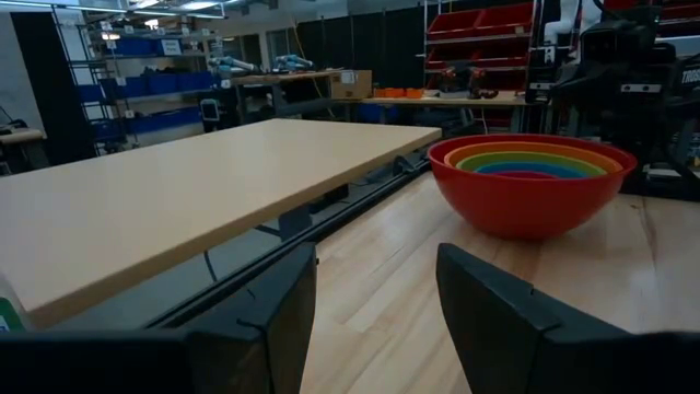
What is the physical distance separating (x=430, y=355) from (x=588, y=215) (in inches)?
11.40

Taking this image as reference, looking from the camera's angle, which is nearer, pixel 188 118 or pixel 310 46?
pixel 188 118

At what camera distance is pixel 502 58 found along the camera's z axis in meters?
3.52

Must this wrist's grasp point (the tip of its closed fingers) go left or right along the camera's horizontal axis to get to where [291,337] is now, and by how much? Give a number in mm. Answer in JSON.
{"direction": "left", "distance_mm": 23}

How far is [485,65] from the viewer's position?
3.49 meters

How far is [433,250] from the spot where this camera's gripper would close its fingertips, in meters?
0.38

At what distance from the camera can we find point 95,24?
3689mm

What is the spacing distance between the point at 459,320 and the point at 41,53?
296.9 centimetres

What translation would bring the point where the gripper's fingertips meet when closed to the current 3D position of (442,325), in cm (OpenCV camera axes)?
(7.7, 10.2, 23.2)

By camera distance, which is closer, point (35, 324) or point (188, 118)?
point (35, 324)

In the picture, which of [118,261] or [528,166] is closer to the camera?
[118,261]

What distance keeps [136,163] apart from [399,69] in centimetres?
397.2

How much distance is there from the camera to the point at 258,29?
5.02 meters

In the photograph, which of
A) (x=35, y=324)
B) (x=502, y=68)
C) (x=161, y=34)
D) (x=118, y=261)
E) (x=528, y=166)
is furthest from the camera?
(x=161, y=34)

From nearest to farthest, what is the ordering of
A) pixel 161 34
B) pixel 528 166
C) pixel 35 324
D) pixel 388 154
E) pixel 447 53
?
pixel 35 324
pixel 528 166
pixel 388 154
pixel 447 53
pixel 161 34

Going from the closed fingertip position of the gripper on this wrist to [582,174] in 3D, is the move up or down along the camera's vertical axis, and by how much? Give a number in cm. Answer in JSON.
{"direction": "up", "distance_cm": 5.6}

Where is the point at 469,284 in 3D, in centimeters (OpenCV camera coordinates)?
(2.8, 2.0, 8.4)

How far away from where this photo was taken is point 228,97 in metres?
3.53

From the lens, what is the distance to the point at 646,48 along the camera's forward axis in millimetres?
485

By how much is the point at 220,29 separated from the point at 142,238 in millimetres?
5334

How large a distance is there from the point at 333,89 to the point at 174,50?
2.54m

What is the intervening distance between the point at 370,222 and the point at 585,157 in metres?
0.33

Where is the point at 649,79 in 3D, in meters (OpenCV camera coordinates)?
(0.387, -0.157, 0.457)

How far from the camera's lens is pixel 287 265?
0.09 meters

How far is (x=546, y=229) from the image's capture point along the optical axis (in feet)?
1.49

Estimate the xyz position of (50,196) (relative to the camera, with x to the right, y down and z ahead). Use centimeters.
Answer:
(-56.2, -0.7, 65.3)

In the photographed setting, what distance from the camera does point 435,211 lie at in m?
0.59
